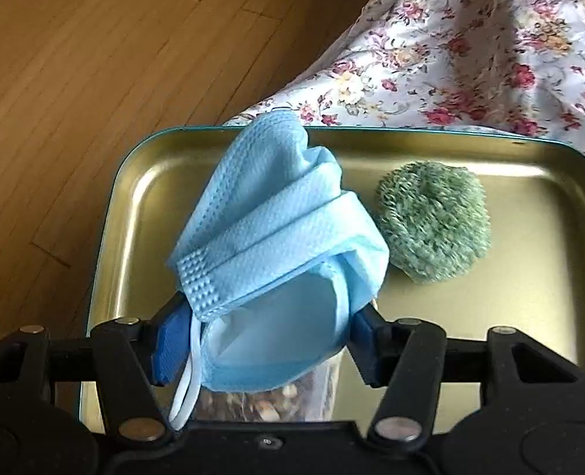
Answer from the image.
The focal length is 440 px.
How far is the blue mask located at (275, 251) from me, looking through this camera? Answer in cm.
11.3 cm.
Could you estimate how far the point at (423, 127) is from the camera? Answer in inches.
13.1 in.
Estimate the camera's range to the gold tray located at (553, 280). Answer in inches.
8.8 in.
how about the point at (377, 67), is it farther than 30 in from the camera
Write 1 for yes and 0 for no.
0
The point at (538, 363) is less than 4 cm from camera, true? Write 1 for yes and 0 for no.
0
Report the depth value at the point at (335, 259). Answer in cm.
11.9 cm.
